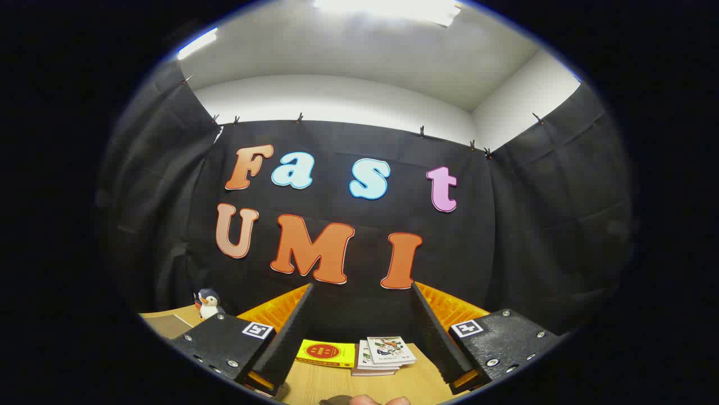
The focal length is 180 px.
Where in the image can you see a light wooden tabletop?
(336,382)

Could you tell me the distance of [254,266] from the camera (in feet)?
2.465

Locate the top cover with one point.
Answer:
(385,354)

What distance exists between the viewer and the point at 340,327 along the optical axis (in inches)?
27.10

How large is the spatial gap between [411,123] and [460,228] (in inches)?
49.86

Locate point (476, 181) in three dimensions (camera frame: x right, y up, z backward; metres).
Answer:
(0.731, 0.215, -1.049)

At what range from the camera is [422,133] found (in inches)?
45.61

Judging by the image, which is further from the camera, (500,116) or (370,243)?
(500,116)

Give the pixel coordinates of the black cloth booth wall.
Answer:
(347, 135)

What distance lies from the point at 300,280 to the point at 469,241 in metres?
0.911

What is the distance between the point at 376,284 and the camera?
77.9 cm

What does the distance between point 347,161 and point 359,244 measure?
0.506 metres

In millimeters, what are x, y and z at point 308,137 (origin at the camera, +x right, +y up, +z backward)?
(-349, 507, -1012)

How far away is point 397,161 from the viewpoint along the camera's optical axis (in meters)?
1.002

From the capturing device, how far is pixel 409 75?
159.5 centimetres

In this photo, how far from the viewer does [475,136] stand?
172.5 centimetres

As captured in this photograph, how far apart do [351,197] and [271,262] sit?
541mm

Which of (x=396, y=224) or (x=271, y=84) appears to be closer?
(x=396, y=224)

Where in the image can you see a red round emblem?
(326, 354)

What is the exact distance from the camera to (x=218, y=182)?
35.46 inches

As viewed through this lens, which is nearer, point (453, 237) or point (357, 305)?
point (357, 305)
